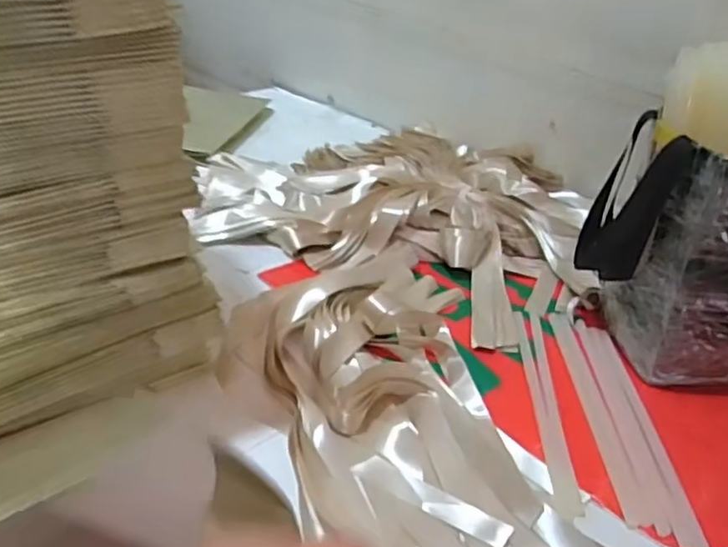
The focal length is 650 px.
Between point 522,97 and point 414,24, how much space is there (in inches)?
11.50

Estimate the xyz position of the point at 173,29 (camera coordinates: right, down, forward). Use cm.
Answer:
(-12.7, -16.4, 48.2)

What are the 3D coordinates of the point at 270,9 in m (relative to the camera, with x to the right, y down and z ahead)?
(-0.187, -0.549, 1.467)

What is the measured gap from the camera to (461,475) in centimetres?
53.8

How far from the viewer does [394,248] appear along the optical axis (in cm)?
83.8

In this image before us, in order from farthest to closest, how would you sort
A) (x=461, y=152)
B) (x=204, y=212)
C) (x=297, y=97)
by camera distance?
(x=297, y=97), (x=461, y=152), (x=204, y=212)

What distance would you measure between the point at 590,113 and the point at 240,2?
0.90 meters

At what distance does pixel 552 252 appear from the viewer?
0.82 m

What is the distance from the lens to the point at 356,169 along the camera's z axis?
953mm

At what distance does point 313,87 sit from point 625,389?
97.6cm

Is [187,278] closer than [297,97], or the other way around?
[187,278]

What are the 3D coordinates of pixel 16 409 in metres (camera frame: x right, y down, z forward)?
(-0.280, 0.113, 0.561)

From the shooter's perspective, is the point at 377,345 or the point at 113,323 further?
the point at 377,345

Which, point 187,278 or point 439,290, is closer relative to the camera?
point 187,278

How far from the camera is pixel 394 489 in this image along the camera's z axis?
0.53 metres

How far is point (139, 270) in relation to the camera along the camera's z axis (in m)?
0.56

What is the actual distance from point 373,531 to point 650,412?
31.0 cm

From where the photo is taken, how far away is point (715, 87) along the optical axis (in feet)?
1.88

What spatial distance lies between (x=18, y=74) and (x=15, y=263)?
0.13 metres

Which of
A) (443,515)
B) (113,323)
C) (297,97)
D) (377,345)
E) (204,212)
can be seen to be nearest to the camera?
(443,515)

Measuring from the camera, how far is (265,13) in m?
1.49

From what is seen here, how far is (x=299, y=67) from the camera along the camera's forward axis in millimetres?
1434

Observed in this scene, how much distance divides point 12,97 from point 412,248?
1.596 ft
